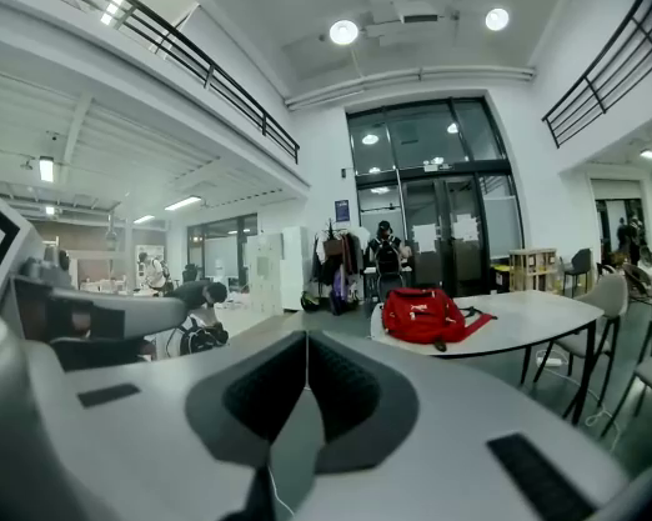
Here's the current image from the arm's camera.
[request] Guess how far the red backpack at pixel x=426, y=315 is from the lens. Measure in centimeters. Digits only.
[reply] 79.4
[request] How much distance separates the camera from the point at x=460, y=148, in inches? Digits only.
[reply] 128.6
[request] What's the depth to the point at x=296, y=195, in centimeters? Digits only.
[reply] 373.7
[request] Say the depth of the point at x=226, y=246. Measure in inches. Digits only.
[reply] 192.5
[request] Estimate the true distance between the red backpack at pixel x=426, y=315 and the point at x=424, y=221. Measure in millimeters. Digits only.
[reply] 3343
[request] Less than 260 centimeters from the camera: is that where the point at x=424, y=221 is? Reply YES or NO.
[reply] NO.
